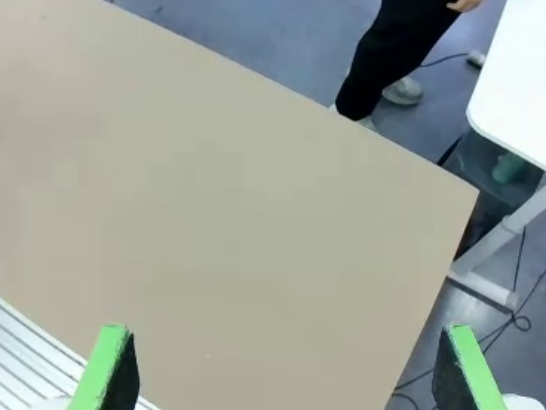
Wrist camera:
[request] So how far away from us is the point at (515, 318) in this picture? A rough figure will do.
[reply] approximately 1.8 metres
[request] How far are the point at (135, 5) and the point at (291, 321) from each other? A rough figure will do.
[reply] approximately 1.9 metres
[request] Distance from camera: which is greater, the point at (135, 5) or the point at (324, 156)?
[reply] the point at (135, 5)
[request] Let me know the depth of the point at (291, 321). A rough figure will do.
[reply] approximately 0.8 metres
[request] Estimate the real-world distance between the point at (515, 318) and the point at (284, 3). A rough figure will do.
[reply] approximately 1.6 metres
[request] Estimate the true distance between the point at (362, 21) and the point at (309, 61). A rough figure will do.
[reply] approximately 0.4 metres
[request] Tell me if the point at (284, 3) is nearer to the camera than 4 metres.
[reply] yes
[request] So how far away from us is the point at (309, 61) in this picture? A rough figure will do.
[reply] approximately 2.1 metres
